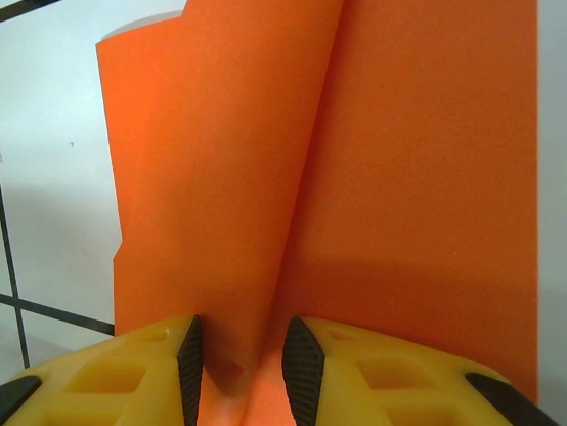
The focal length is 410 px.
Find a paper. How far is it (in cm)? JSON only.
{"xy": [222, 140], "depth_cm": 7.9}
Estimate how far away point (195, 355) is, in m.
0.09
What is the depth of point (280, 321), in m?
0.09
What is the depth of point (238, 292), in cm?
8.4
